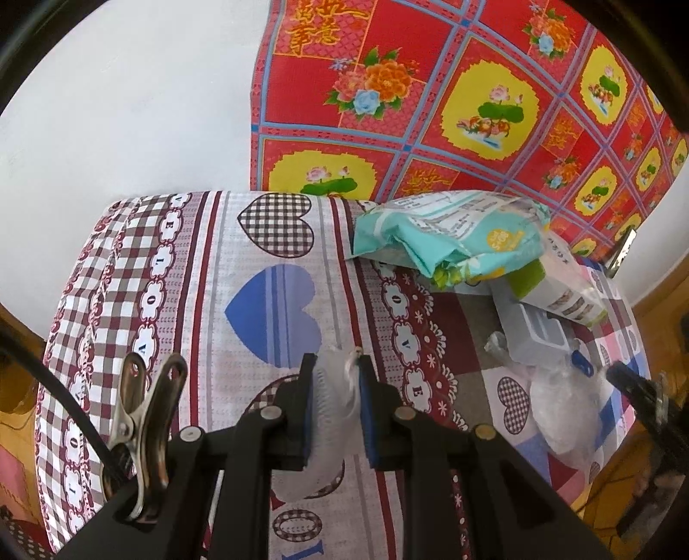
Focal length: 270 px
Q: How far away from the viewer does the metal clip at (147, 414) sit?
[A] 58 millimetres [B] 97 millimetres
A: [A] 58 millimetres
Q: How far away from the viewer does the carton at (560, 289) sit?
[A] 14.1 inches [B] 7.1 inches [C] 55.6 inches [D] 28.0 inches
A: [B] 7.1 inches
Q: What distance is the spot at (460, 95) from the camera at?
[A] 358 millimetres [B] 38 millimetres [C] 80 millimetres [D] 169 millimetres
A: [D] 169 millimetres
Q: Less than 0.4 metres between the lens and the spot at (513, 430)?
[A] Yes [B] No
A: [A] Yes
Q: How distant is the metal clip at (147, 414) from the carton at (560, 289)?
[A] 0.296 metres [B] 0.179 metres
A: [A] 0.296 metres
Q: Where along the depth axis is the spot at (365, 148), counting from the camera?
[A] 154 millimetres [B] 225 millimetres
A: [B] 225 millimetres
